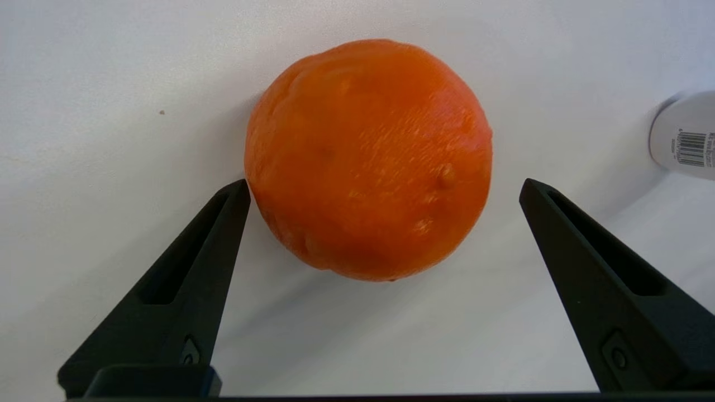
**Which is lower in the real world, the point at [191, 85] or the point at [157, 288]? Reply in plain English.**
It's the point at [191, 85].

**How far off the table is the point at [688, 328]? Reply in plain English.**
It's 114 mm up.

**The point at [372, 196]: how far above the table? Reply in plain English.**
It's 74 mm up.

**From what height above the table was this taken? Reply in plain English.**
The camera is at 149 mm.

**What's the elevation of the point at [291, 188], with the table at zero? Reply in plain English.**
It's 65 mm up.

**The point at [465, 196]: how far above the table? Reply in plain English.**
Its height is 73 mm.

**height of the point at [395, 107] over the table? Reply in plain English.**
Its height is 72 mm.

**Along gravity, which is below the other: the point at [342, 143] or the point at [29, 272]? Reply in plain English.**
The point at [29, 272] is lower.

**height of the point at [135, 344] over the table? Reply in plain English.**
It's 85 mm up.

